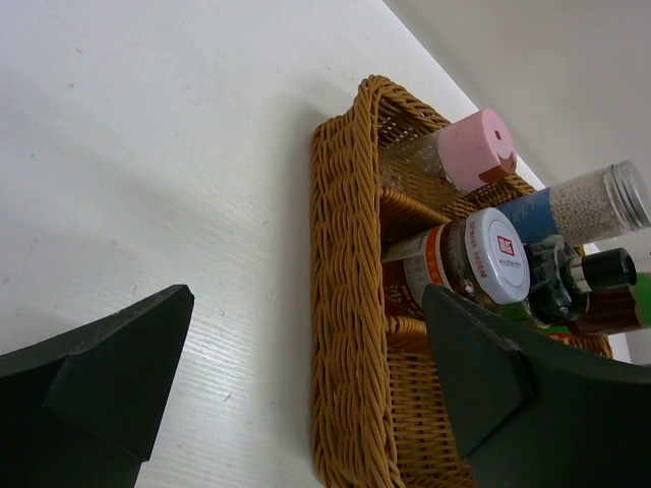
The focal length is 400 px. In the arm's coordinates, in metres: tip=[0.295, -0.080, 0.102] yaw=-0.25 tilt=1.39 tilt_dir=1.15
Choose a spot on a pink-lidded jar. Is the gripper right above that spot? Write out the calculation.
Pink-lidded jar: at (444, 165)
Where the gripper would land: (198, 335)
Gap right in the image ≈ 0.113 m
Gap up in the image ≈ 0.114 m
Image right, in the arm's axes = (cos(yaw), sin(yaw)) = (cos(-0.25), sin(-0.25)) = (0.969, -0.247)
Image up, in the arm's axes = (-sin(yaw), cos(yaw)) = (0.247, 0.969)
Move = gap right · image right + gap up · image up = 0.113 · (0.969, -0.247) + 0.114 · (0.247, 0.969) = (0.138, 0.083) m
Target = tip + move = (0.295, -0.080) + (0.138, 0.083) = (0.433, 0.003) m
Length of the move = √(0.138² + 0.083²) = 0.161 m
Lined up (within 0.02 m)? 0.161 ≥ 0.02, so no
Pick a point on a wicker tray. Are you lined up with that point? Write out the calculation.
Wicker tray: at (380, 424)
Where the gripper would land: (198, 335)
Gap right in the image ≈ 0.072 m
Gap up in the image ≈ -0.045 m
Image right, in the arm's axes = (cos(yaw), sin(yaw)) = (cos(-0.25), sin(-0.25)) = (0.969, -0.247)
Image up, in the arm's axes = (-sin(yaw), cos(yaw)) = (0.247, 0.969)
Move = gap right · image right + gap up · image up = 0.072 · (0.969, -0.247) + (-0.045) · (0.247, 0.969) = (0.059, -0.061) m
Target = tip + move = (0.295, -0.080) + (0.059, -0.061) = (0.354, -0.141) m
Length of the move = √(0.059² + (-0.061)²) = 0.085 m
Lined up (within 0.02 m)? 0.085 ≥ 0.02, so no
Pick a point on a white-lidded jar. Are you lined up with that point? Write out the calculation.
White-lidded jar: at (473, 256)
Where the gripper would land: (198, 335)
Gap right in the image ≈ 0.120 m
Gap up in the image ≈ 0.046 m
Image right, in the arm's axes = (cos(yaw), sin(yaw)) = (cos(-0.25), sin(-0.25)) = (0.969, -0.247)
Image up, in the arm's axes = (-sin(yaw), cos(yaw)) = (0.247, 0.969)
Move = gap right · image right + gap up · image up = 0.120 · (0.969, -0.247) + 0.046 · (0.247, 0.969) = (0.128, 0.015) m
Target = tip + move = (0.295, -0.080) + (0.128, 0.015) = (0.423, -0.065) m
Length of the move = √(0.128² + 0.015²) = 0.129 m
Lined up (within 0.02 m)? 0.129 ≥ 0.02, so no
